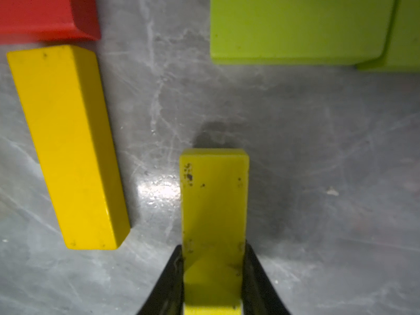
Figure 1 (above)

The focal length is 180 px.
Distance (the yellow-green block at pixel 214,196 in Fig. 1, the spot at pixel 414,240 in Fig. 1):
4 in
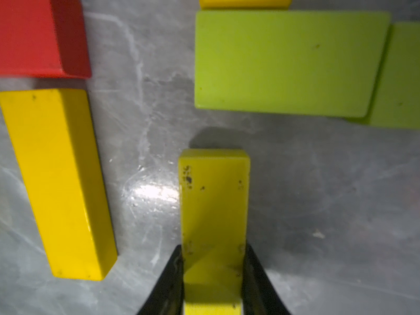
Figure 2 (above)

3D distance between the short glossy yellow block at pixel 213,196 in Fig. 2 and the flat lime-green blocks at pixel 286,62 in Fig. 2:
2 in
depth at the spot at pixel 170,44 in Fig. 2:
3 in
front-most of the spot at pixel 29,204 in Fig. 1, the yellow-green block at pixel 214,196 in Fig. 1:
the yellow-green block at pixel 214,196 in Fig. 1
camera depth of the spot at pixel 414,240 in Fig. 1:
4 in
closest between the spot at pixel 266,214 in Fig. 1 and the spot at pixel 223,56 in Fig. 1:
the spot at pixel 223,56 in Fig. 1
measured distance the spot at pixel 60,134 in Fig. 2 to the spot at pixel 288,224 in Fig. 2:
4 in
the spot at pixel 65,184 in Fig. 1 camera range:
3 in
